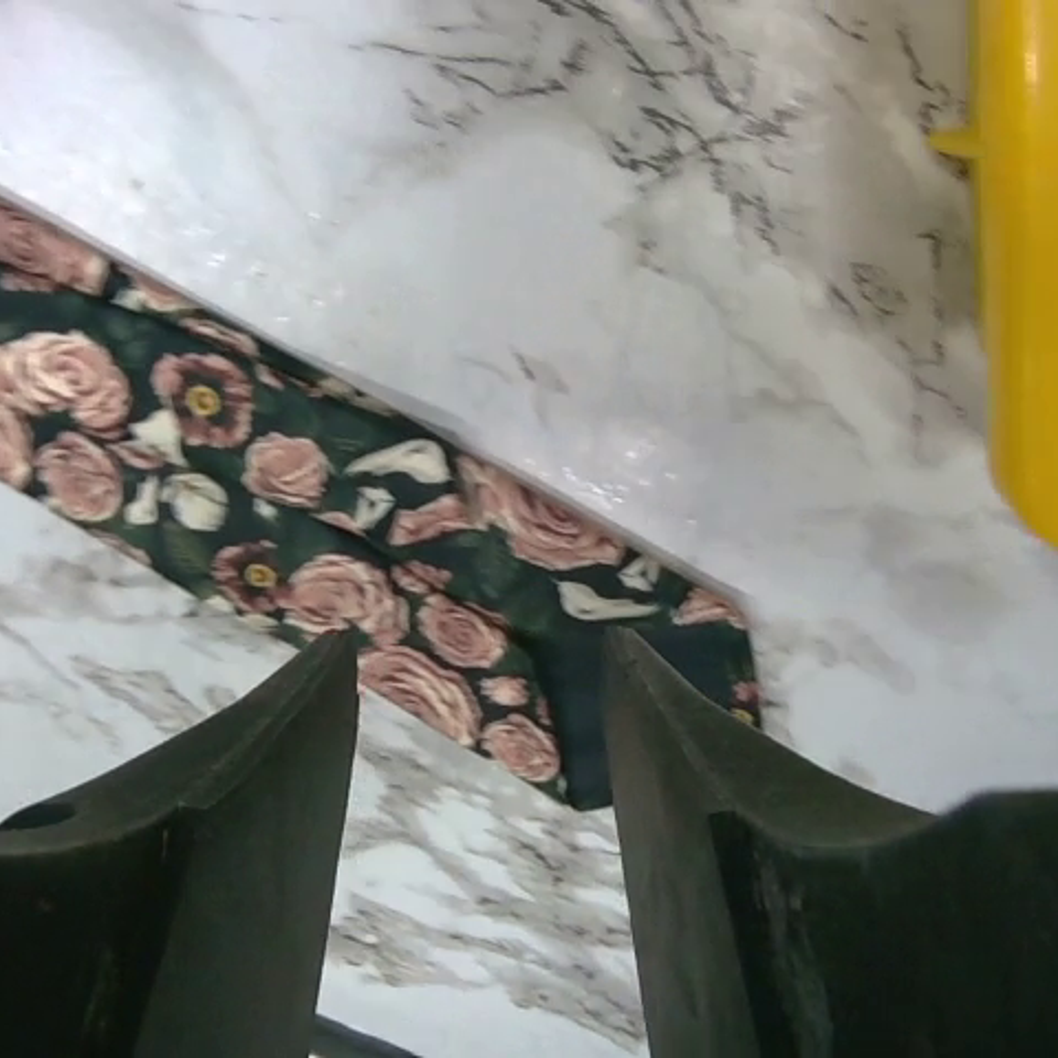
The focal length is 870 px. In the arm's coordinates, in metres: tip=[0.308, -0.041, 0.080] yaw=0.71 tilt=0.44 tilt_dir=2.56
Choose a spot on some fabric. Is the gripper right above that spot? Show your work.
Fabric: pixel (221, 461)
Going straight down, the gripper lands at: (522, 493)
Offset right in the image ≈ -0.075 m
Offset up in the image ≈ 0.006 m
Image right, in the arm's axes = (cos(yaw), sin(yaw)) = (cos(0.71), sin(0.71)) = (0.758, 0.652)
Image up, in the arm's axes = (-sin(yaw), cos(yaw)) = (-0.652, 0.758)
Move = offset right × image right + offset up × image up = -0.075 × (0.758, 0.652) + 0.006 × (-0.652, 0.758) = (-0.061, -0.044) m
New position = tip + move = (0.308, -0.041) + (-0.061, -0.044) = (0.247, -0.085) m
Distance to move = √((-0.061)² + (-0.044)²) = 0.075 m
Lined up (within 0.02 m)? 0.075 ≥ 0.02, so no
